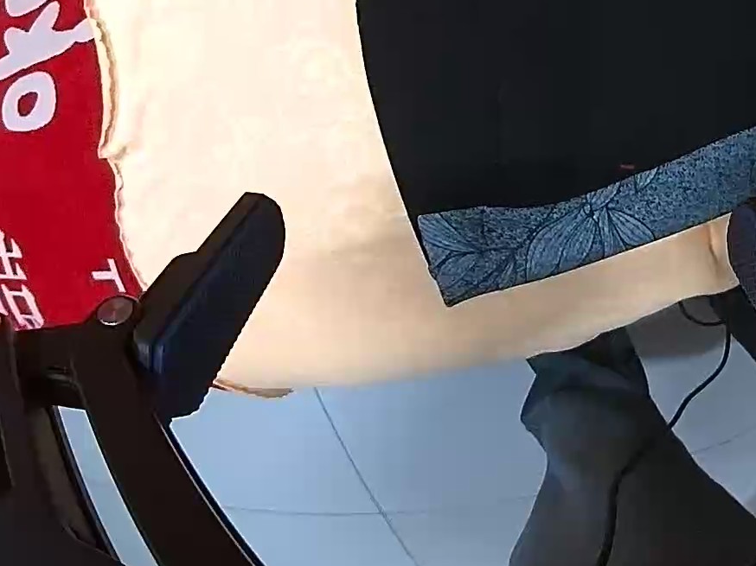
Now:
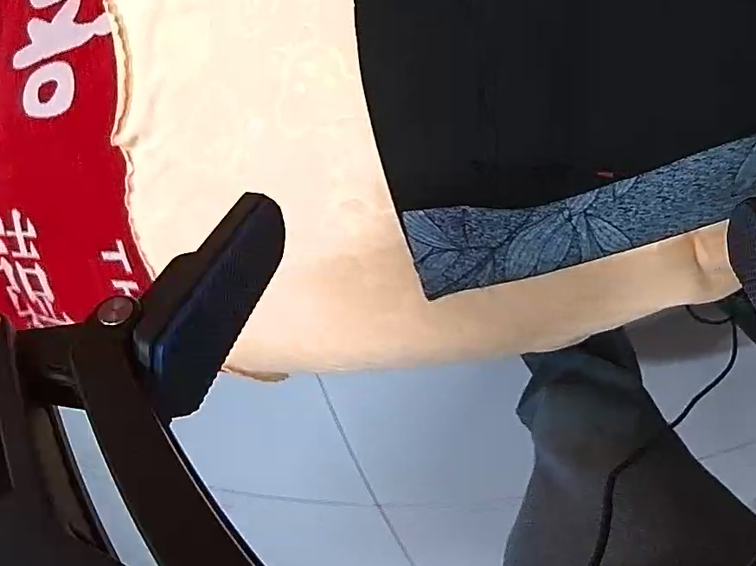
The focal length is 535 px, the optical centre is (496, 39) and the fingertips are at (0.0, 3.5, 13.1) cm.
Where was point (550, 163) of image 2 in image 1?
[555, 163]
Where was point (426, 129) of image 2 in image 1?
[436, 127]
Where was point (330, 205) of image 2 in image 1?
[336, 209]
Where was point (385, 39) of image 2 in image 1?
[388, 37]
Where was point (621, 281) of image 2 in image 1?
[642, 274]
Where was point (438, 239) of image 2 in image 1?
[456, 242]
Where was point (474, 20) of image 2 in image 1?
[482, 13]
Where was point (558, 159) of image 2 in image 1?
[561, 159]
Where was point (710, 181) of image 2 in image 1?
[730, 168]
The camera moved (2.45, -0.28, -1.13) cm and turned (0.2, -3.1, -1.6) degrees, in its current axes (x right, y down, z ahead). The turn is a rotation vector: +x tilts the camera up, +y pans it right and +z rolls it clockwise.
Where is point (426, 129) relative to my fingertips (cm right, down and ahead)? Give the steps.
Match in image 1: (436, 127)
Lens distortion: small
Without the rotation = (436, 127) rotated by (-0.2, 3.1, 1.6) degrees = (463, 127)
Disparity in x = 463 − 426 = 37 px
Pixels from centre = 463 − 496 = -33 px
Depth = (focal length × move right − pixels from centre × move ahead) ÷ disparity = (535 × 2.45 − (-33) × (-1.13)) ÷ 37 = (1310.75 − 37.29) ÷ 37 = 1273.46 ÷ 37 = 34.4 cm
Right of the camera ≈ -4.6 cm
Down from the camera ≈ 5.9 cm
From the fingertips = (right, down, depth) − fingertips = (-4.6, 5.9, 34.4) − (0.0, 3.5, 13.1) = (-4.6, 2.4, 21.3) cm
Is that point where the fingertips would close? no
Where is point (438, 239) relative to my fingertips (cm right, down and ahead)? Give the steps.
Match in image 1: (456, 242)
Lens distortion: small
Without the rotation = (456, 242) rotated by (-0.2, 3.1, 1.6) degrees = (479, 243)
Disparity in x = 479 − 438 = 41 px
Pixels from centre = 479 − 496 = -17 px
Depth = (focal length × move right − pixels from centre × move ahead) ÷ disparity = (535 × 2.45 − (-17) × (-1.13)) ÷ 41 = (1310.75 − 19.21) ÷ 41 = 1291.54 ÷ 41 = 31.5 cm
Right of the camera ≈ -3.6 cm
Down from the camera ≈ 12.5 cm
From the fingertips = (right, down, depth) − fingertips = (-3.6, 12.5, 31.5) − (0.0, 3.5, 13.1) = (-3.6, 9.0, 18.4) cm
Is that point where the fingertips would close? no
